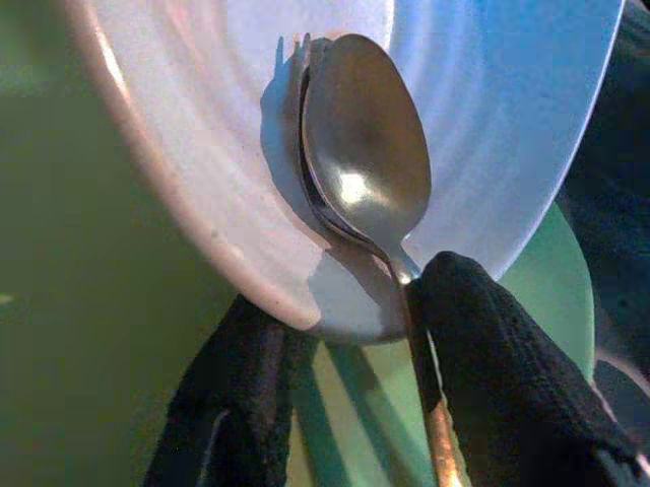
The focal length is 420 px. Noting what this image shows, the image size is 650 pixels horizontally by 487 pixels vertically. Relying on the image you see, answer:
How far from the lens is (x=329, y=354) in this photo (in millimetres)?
104

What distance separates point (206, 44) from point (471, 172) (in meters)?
0.091

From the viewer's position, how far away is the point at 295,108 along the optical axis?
0.106 metres

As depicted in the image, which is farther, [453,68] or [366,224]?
[453,68]

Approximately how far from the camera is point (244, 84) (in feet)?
0.310

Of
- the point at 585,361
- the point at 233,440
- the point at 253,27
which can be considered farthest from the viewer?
the point at 585,361

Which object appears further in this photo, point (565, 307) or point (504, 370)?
point (565, 307)

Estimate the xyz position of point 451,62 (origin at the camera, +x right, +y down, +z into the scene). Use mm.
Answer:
(43, -65, 143)

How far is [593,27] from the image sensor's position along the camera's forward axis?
13.3cm

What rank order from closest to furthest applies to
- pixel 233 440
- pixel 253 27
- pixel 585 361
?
pixel 233 440 < pixel 253 27 < pixel 585 361

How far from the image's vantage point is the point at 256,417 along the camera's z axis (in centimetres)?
6.1

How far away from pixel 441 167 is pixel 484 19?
57 millimetres

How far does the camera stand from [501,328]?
0.225ft

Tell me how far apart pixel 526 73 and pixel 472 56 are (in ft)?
0.063

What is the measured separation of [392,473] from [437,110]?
112 mm

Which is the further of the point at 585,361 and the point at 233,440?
the point at 585,361

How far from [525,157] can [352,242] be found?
0.073 metres

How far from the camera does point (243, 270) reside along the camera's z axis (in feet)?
0.215

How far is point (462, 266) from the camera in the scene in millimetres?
86

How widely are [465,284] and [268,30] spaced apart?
76 mm

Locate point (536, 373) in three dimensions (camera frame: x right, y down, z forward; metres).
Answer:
(0.031, 0.019, 0.062)

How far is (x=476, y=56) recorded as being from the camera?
0.144m

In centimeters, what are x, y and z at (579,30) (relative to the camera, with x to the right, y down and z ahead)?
(8.4, -7.2, 13.5)
